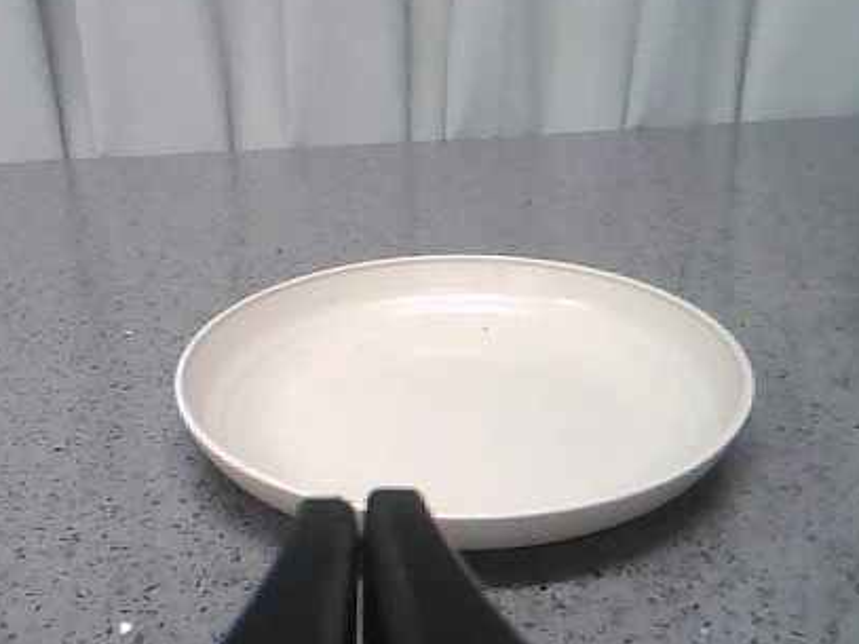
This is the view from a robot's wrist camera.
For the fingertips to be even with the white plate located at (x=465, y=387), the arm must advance 25.4 centimetres.
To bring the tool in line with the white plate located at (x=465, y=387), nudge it right.
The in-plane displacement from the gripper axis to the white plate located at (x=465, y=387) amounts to 4.6 centimetres to the right and 10.4 centimetres down.
